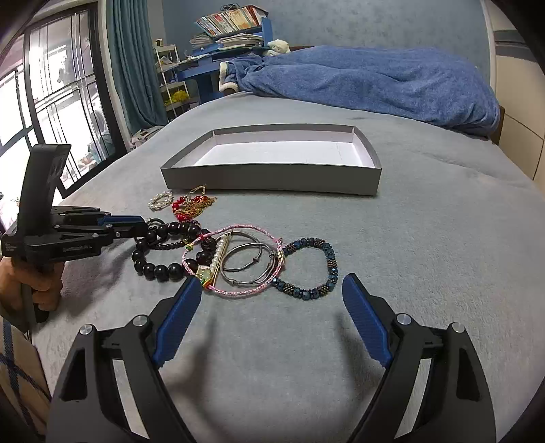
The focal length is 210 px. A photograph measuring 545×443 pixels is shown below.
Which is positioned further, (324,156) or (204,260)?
(324,156)

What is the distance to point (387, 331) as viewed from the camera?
0.064 metres

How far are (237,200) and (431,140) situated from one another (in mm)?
532

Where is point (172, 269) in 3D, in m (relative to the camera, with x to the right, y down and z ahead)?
(-0.083, 0.039, 0.163)

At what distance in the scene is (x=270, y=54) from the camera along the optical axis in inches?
49.14

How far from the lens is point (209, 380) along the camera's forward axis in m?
0.101

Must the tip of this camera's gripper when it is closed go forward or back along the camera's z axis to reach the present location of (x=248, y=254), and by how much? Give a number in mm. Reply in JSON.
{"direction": "forward", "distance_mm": 57}

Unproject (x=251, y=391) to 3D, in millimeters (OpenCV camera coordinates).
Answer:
(-11, 101, 96)

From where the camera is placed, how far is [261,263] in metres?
0.177

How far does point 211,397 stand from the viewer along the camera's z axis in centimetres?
9.2

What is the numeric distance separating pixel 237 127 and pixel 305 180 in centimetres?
23.7

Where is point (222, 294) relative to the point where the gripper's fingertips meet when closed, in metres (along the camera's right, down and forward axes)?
(-0.037, 0.017, 0.021)

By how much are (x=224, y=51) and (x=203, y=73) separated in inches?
14.39

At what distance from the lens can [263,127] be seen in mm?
380

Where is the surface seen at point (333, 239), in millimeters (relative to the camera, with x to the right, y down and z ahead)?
(59, 15, 188)

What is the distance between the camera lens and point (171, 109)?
6.031 ft

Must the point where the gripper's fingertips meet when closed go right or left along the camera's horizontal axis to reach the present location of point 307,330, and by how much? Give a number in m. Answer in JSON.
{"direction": "right", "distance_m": 0.024}

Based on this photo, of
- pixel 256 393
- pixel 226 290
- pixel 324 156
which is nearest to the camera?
pixel 256 393

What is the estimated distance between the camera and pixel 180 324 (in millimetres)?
79

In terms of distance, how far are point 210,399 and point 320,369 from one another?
0.071 metres

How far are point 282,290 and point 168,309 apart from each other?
0.093m

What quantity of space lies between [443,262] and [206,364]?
8.53 inches

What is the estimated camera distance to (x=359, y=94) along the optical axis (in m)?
0.700

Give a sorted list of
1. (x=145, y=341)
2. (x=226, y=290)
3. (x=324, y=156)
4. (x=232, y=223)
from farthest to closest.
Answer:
1. (x=324, y=156)
2. (x=232, y=223)
3. (x=226, y=290)
4. (x=145, y=341)

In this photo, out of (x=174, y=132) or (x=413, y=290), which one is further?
(x=174, y=132)

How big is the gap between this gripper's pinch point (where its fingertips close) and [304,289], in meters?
0.036
